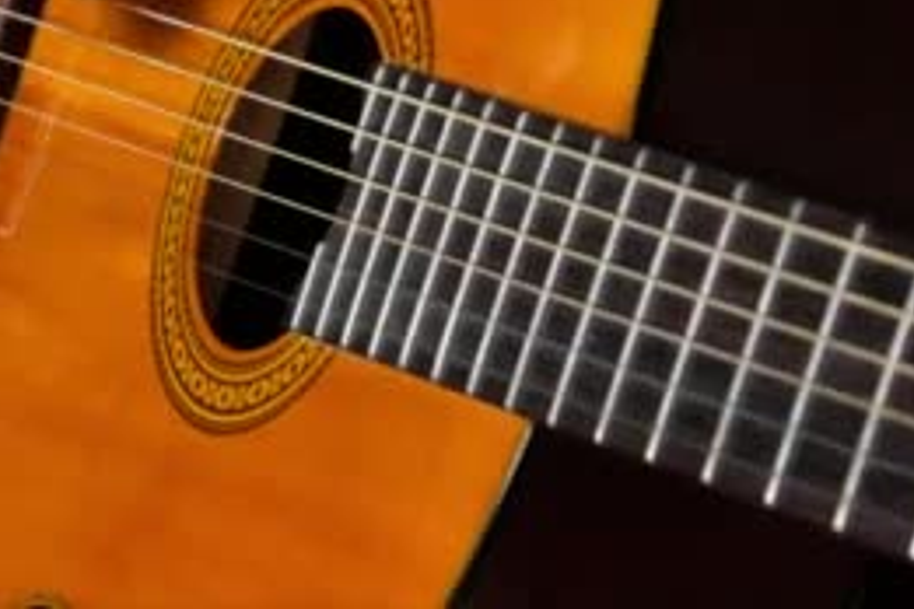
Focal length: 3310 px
[INFO] depth of the guitar soundhole (inches): 30.4
[INFO] the guitar soundhole max extent (inches): 3.2
